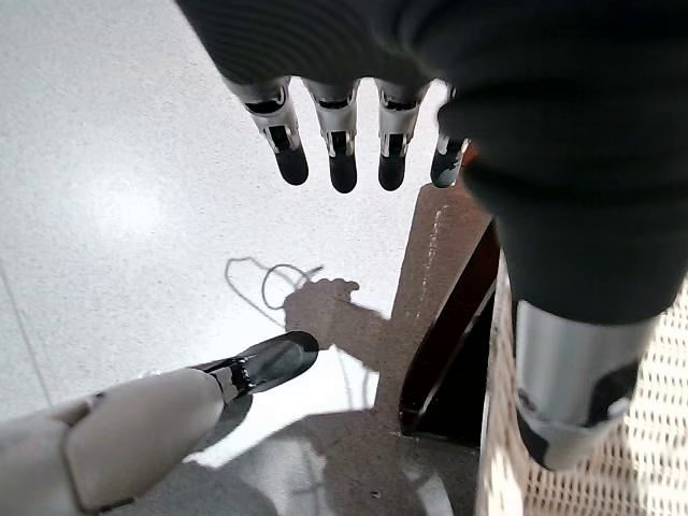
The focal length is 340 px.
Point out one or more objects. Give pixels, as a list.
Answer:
- dark stand (450, 333)

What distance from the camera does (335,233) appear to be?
0.571 m

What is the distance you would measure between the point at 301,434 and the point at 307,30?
1.693 feet

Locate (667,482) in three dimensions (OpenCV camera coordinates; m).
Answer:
(0.197, 0.127, 0.207)

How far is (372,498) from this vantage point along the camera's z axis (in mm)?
490

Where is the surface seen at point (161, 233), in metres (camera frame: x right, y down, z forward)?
(-0.291, -0.069, 0.517)

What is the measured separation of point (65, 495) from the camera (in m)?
0.151

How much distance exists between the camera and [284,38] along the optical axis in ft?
0.227

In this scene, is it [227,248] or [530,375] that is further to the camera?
[227,248]

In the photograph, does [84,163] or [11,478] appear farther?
[84,163]

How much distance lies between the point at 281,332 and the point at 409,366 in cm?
21.1

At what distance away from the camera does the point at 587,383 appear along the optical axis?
0.239 feet

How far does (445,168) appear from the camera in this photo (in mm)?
166

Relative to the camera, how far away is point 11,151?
19.80 inches

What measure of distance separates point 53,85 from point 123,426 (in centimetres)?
63.5

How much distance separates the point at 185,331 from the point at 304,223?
0.814 ft

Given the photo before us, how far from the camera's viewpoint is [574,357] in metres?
0.070

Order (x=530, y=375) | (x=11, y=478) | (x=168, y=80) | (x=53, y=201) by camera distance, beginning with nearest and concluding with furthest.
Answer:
(x=530, y=375) < (x=11, y=478) < (x=53, y=201) < (x=168, y=80)
